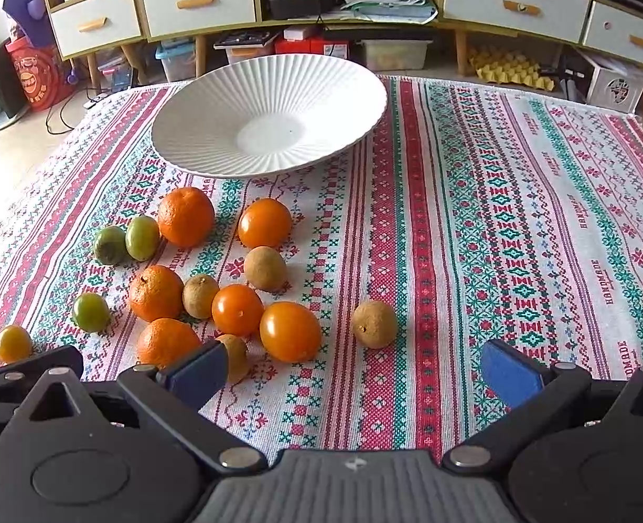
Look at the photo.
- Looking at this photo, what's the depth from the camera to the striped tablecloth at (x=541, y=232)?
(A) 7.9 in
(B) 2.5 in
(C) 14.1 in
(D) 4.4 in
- (A) 7.9 in
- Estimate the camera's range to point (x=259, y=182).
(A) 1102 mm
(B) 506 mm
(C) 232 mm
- (C) 232 mm
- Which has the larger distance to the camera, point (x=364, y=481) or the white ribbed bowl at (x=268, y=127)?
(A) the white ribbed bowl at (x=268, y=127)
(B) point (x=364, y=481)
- (A) the white ribbed bowl at (x=268, y=127)
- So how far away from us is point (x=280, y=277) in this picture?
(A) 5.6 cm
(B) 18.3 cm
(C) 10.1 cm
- (B) 18.3 cm
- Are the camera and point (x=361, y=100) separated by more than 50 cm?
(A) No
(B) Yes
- (A) No
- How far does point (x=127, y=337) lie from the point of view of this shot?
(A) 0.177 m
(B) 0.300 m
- (A) 0.177 m
